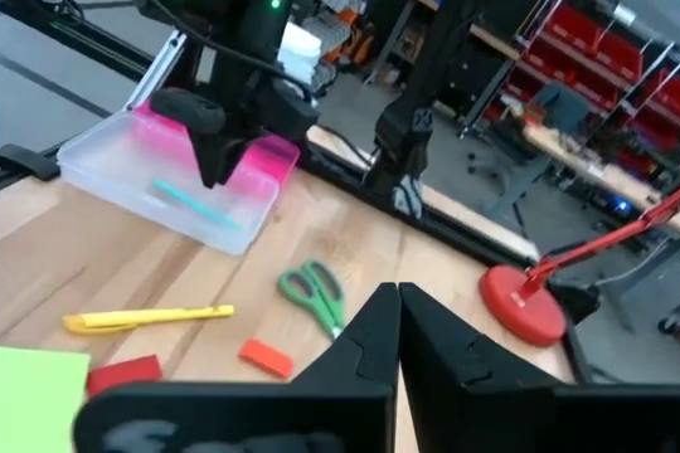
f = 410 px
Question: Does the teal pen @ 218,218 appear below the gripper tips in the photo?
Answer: no

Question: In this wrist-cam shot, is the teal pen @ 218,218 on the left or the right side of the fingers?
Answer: left

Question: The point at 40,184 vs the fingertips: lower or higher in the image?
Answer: higher

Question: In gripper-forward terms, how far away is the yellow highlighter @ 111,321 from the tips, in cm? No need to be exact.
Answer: 19 cm

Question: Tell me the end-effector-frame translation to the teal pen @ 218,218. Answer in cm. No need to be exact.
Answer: left: 17 cm / down: 10 cm / forward: 36 cm

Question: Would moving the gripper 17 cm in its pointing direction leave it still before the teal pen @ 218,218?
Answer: yes

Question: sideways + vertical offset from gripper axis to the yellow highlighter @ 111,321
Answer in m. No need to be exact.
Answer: left: 0.21 m / down: 0.13 m

